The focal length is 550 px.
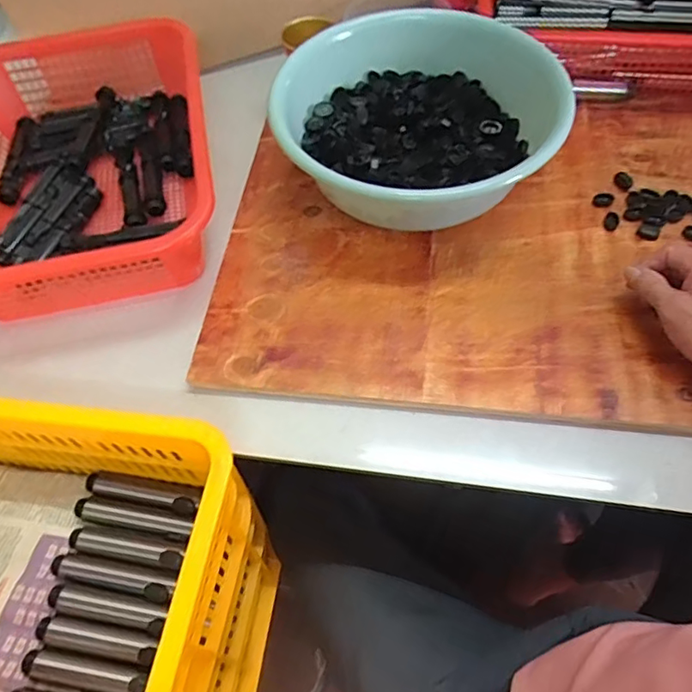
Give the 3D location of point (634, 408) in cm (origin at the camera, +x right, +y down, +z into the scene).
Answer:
(25.2, 5.5, 47.4)

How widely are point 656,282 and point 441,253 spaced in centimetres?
20.0

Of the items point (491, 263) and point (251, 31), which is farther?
point (251, 31)

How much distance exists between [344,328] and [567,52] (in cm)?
43.3

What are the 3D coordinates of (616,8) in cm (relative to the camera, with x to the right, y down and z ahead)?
(35.5, -44.2, 73.0)

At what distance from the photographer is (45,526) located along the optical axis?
1.781 feet

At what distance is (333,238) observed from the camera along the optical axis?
23.50 inches

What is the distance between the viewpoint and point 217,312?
552 millimetres

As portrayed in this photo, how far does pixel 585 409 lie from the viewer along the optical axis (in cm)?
47.7

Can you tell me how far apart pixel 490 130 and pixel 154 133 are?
1.334ft

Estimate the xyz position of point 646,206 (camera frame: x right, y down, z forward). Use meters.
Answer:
(0.321, -0.148, 0.588)

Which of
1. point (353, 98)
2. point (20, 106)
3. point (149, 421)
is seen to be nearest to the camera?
point (149, 421)

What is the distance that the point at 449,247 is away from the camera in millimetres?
575

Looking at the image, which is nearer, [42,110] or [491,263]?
[491,263]

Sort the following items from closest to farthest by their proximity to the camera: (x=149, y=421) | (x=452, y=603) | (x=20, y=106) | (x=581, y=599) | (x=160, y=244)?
(x=149, y=421) < (x=160, y=244) < (x=452, y=603) < (x=20, y=106) < (x=581, y=599)

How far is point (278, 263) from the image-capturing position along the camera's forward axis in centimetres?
57.9

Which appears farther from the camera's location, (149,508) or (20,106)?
(20,106)

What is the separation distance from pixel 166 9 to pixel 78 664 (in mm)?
791

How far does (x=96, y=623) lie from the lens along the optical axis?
18.90 inches

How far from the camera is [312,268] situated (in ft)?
1.884

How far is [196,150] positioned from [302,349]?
225 millimetres

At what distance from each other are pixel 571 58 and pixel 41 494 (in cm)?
77.7

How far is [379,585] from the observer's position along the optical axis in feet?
1.893
